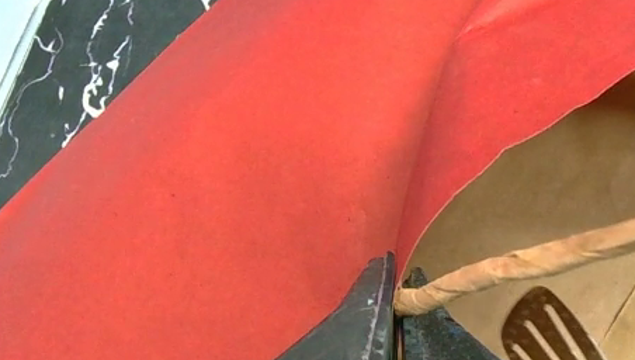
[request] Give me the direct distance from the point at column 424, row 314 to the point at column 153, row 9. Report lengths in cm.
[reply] 40.9
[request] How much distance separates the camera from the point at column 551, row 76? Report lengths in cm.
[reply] 12.8
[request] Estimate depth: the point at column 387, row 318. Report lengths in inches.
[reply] 4.2
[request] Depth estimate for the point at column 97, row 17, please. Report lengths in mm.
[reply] 467
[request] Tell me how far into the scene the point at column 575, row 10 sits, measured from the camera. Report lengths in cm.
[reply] 14.4
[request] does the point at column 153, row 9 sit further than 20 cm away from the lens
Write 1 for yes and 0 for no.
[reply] 1
